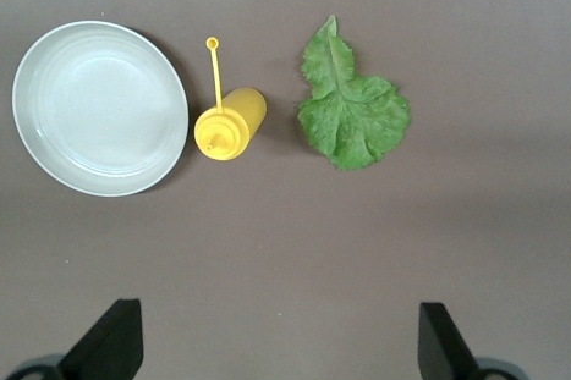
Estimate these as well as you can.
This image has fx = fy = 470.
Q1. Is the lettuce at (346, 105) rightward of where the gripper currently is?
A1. yes

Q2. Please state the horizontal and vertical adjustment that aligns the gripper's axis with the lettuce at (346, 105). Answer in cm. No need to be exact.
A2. To center the lettuce at (346, 105) on the tool axis, the gripper moves 5 centimetres right and 6 centimetres up.

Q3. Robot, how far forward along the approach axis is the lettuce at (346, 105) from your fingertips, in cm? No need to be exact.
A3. Depth-wise, along the approach, the lettuce at (346, 105) lies in front of the fingers by 37 centimetres.

